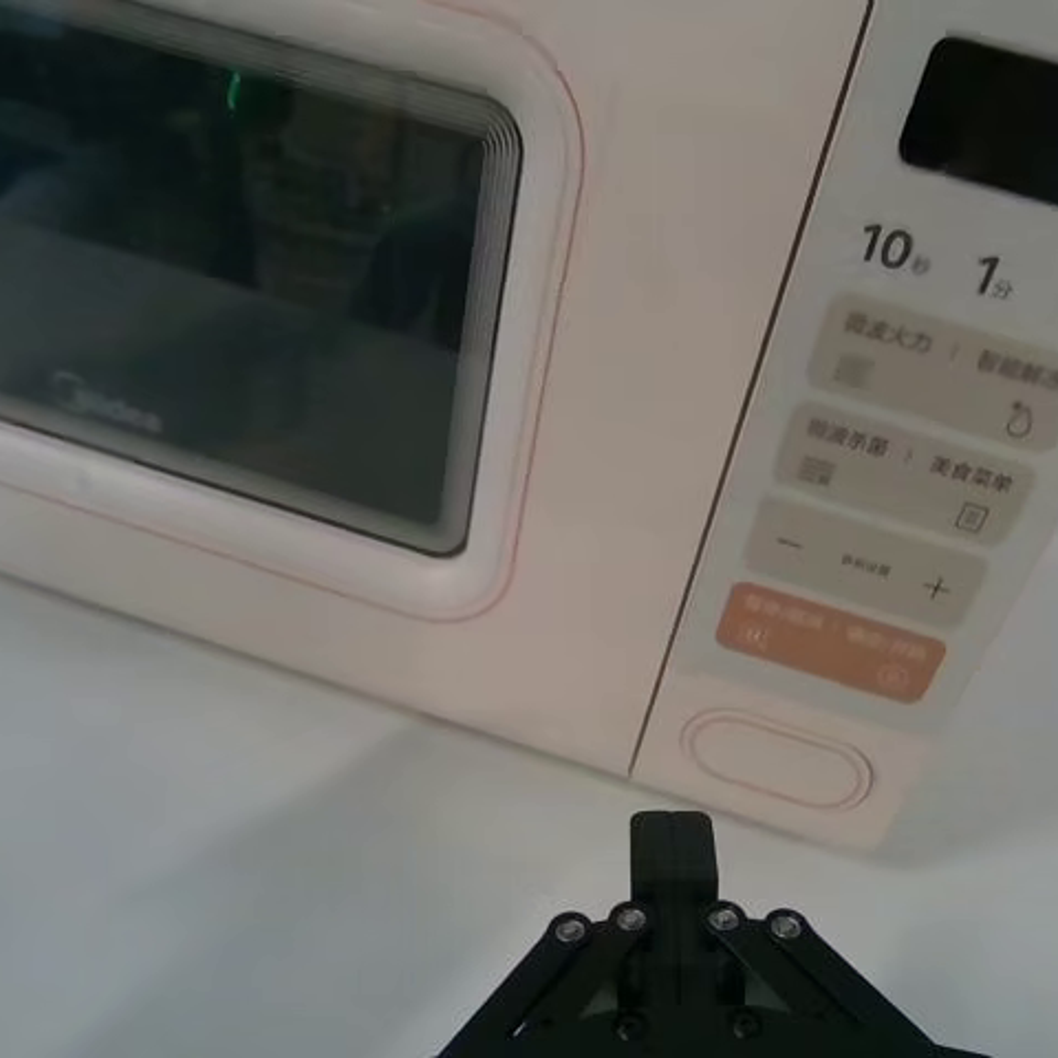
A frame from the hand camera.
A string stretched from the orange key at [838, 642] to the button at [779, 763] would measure 4.8cm.
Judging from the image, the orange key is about 5.9cm long.
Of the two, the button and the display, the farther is the button.
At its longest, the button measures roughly 5.7cm.
